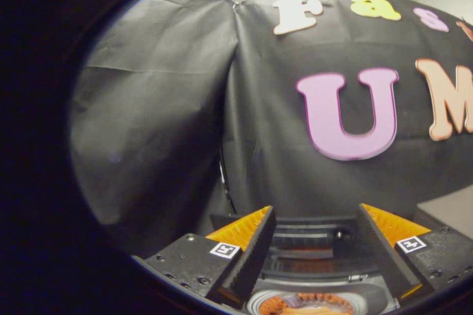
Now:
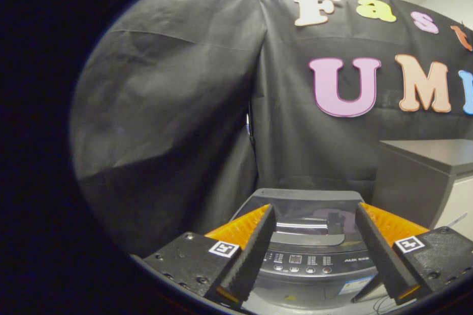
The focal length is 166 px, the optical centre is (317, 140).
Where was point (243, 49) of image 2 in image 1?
[200, 73]
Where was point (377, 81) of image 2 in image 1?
[395, 101]
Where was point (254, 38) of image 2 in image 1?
[218, 56]
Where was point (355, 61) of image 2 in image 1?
[361, 75]
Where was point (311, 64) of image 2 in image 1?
[300, 85]
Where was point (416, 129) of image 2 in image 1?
[449, 161]
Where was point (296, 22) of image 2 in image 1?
[275, 29]
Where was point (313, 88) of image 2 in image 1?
[305, 121]
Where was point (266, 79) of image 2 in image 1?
[236, 114]
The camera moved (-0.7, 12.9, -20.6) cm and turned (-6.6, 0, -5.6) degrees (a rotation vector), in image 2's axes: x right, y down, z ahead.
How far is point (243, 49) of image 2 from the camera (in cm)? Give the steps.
Same point in image 1: (200, 73)
Lens distortion: too large to triangulate
Depth ≈ 50.7 cm
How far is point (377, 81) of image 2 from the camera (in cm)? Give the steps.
Same point in image 1: (395, 101)
Lens distortion: too large to triangulate
Depth ≈ 60.6 cm
